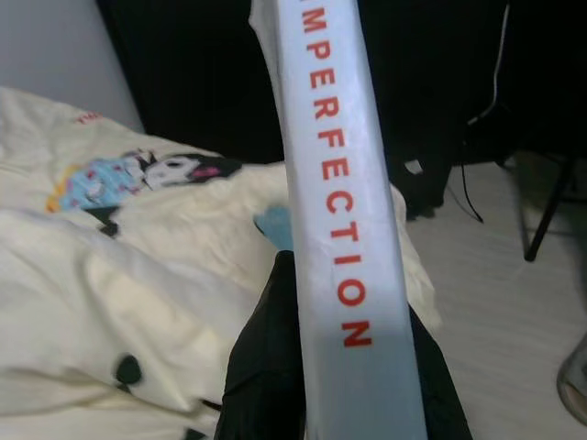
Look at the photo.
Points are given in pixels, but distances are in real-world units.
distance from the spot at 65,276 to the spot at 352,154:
23.6 cm
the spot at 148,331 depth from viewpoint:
23.3 cm
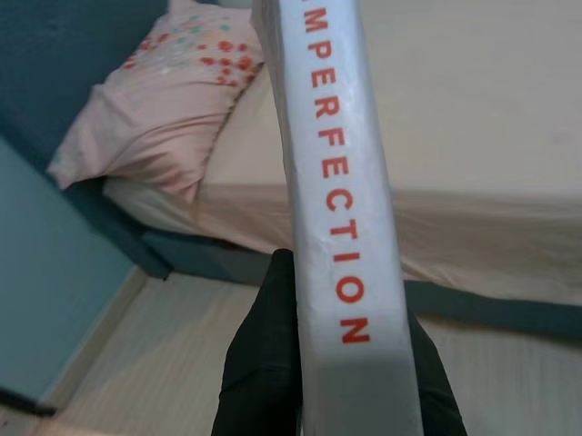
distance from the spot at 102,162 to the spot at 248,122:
31.9 cm
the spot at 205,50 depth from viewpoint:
85.0 cm
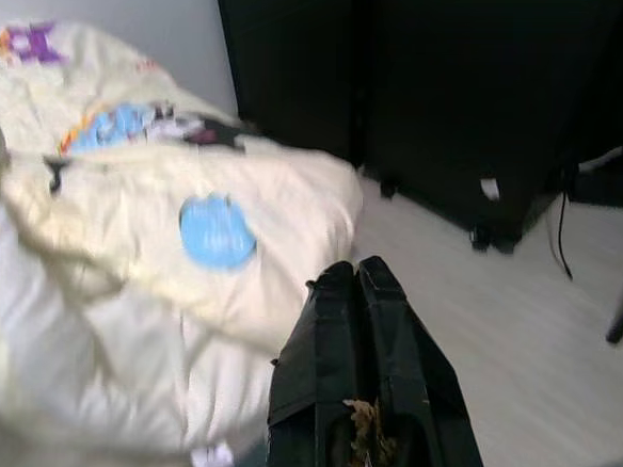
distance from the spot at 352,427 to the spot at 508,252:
112.4 cm
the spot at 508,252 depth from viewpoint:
107.9 cm
